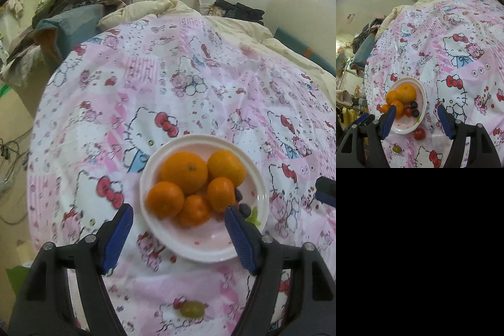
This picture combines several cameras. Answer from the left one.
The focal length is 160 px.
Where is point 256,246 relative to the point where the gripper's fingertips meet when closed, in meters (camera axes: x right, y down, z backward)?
(0.035, 0.007, 0.068)

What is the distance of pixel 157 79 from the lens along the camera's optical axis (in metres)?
0.336

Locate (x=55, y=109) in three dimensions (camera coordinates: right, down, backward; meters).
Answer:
(-0.227, -0.114, -0.245)

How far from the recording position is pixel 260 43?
74.4 cm

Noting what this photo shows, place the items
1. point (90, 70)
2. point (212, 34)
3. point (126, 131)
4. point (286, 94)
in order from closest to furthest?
1. point (126, 131)
2. point (90, 70)
3. point (286, 94)
4. point (212, 34)

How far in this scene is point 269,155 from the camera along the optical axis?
0.876 ft

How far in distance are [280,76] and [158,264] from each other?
699 millimetres

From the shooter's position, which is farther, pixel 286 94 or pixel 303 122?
pixel 286 94

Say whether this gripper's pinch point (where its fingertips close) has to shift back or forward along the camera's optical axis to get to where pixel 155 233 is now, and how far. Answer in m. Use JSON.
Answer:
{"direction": "forward", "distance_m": 0.049}

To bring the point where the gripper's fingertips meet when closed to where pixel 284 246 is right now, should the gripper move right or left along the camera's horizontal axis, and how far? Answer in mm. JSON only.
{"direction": "right", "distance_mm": 51}

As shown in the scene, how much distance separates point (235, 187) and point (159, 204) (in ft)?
0.388

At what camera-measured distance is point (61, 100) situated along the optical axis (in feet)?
0.822

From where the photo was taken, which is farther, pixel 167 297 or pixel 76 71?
pixel 76 71

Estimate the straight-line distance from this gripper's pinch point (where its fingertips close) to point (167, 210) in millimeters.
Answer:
57

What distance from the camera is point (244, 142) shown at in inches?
11.22

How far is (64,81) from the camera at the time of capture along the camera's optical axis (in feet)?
0.804

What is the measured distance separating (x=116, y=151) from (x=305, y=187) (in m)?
0.390

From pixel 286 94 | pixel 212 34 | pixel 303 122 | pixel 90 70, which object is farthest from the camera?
pixel 212 34

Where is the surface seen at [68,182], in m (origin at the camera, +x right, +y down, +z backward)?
(-0.147, 0.021, -0.200)

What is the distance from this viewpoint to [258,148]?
280 millimetres

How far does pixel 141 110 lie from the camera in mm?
285

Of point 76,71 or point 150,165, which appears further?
point 76,71

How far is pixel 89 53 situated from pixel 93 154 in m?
0.261

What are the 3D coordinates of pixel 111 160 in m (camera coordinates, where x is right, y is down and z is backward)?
(-0.084, -0.011, -0.227)

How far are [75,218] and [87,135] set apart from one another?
13.0 cm

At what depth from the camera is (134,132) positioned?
0.262 meters

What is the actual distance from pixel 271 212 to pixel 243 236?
0.669 ft
